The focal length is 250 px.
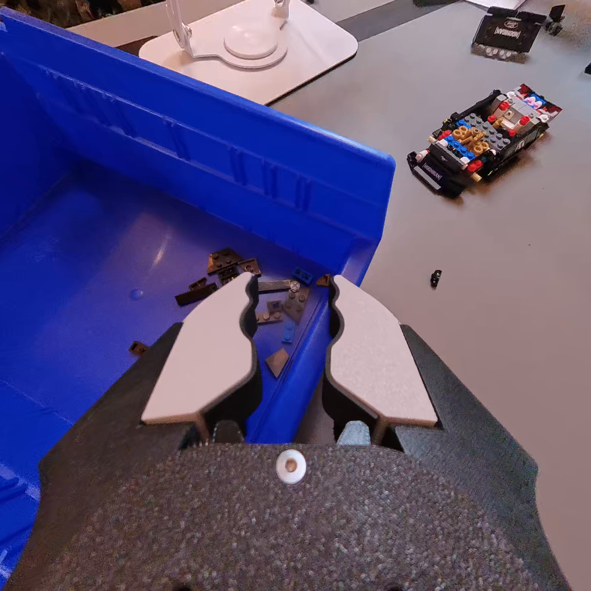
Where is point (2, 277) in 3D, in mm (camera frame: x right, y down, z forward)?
(-234, -15, 198)

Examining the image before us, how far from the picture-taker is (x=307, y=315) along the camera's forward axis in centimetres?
19.6

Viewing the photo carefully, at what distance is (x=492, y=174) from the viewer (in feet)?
0.808

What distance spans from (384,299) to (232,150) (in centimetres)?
15.3

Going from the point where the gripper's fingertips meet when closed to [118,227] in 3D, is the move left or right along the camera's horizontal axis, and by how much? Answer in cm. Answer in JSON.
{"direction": "left", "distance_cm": 15.2}

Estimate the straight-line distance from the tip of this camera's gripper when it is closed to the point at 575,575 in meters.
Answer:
0.243

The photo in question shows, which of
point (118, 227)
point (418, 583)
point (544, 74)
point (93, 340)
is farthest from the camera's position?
point (544, 74)

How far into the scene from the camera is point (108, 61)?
13.9 centimetres

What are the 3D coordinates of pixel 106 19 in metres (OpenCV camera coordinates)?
(-0.238, -0.348, 0.312)

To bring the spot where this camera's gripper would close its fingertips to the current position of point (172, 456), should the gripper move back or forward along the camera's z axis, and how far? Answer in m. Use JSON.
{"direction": "back", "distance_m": 0.093}

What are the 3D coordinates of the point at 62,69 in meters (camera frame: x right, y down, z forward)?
(-0.151, -0.146, 0.160)

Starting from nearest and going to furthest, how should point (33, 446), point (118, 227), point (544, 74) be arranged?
point (33, 446) < point (118, 227) < point (544, 74)

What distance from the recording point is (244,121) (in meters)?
0.133

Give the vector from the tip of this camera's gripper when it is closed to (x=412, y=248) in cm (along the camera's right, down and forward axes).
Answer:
(10.4, -3.2, 7.5)

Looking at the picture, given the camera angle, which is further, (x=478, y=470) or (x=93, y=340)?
(x=93, y=340)

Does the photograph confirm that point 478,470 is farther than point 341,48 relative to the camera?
No

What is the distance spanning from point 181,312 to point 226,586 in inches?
7.00

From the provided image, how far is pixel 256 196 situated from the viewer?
0.175 m

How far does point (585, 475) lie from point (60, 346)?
375 mm

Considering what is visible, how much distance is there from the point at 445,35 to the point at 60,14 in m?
2.313

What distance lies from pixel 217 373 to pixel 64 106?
0.252 meters

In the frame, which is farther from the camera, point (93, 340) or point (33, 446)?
point (93, 340)

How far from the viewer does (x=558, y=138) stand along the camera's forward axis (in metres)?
0.266

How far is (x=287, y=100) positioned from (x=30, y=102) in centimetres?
22.4

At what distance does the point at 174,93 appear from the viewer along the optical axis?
137 millimetres

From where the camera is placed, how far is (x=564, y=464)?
6.55 inches

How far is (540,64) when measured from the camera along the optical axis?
307 mm
